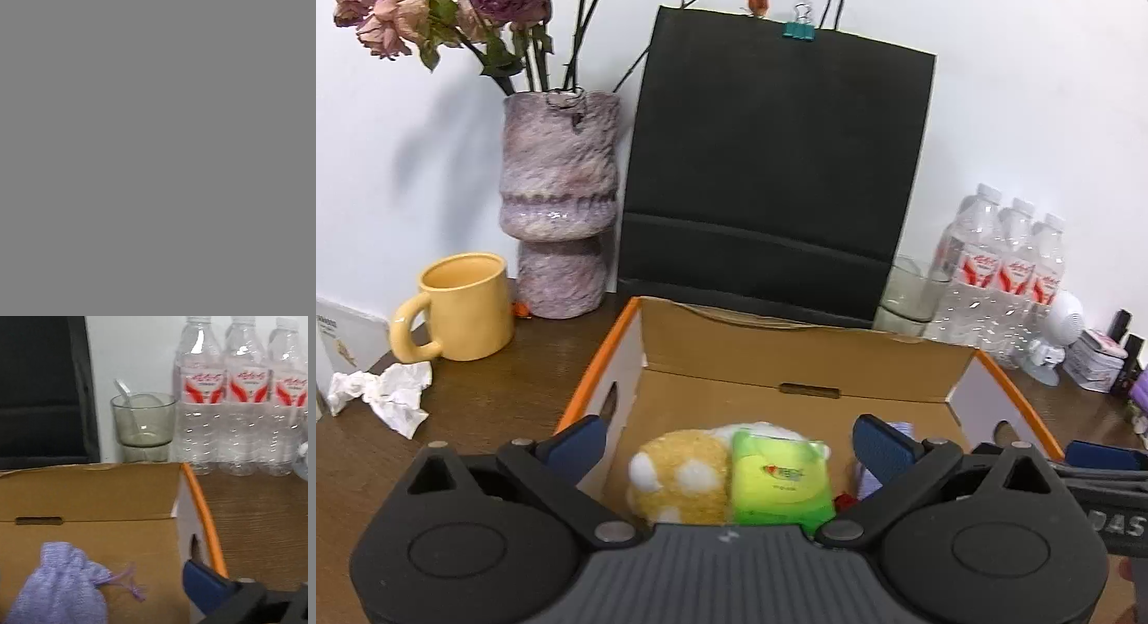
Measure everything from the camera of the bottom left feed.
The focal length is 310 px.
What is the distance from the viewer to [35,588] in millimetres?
220

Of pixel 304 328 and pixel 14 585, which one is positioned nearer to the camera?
pixel 14 585

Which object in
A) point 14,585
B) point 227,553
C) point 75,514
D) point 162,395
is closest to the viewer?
point 14,585

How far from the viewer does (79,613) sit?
205 mm

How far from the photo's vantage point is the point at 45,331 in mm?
282

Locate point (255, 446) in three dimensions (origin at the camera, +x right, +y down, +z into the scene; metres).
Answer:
(0.150, -0.034, 0.433)

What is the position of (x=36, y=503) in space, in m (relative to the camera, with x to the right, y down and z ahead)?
(-0.131, 0.038, 0.326)

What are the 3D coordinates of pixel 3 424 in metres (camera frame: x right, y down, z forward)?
(-0.177, -0.057, 0.333)

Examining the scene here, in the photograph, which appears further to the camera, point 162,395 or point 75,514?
point 162,395

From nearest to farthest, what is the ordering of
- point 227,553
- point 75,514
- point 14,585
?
point 14,585 → point 227,553 → point 75,514

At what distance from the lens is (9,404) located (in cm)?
32.2

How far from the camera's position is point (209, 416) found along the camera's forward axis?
0.40 meters

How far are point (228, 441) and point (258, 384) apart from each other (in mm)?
93

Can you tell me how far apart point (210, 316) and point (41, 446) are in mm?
269

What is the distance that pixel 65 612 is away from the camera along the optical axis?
20.6 centimetres

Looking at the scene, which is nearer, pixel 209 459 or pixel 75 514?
pixel 75 514

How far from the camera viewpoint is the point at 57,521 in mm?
334

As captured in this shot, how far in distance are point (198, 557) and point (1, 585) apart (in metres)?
0.18

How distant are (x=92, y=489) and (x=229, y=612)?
26.3 centimetres

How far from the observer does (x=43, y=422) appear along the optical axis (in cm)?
33.1

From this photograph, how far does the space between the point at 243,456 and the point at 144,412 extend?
6.59 inches

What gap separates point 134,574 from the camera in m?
0.27

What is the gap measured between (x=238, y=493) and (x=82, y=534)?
211 mm
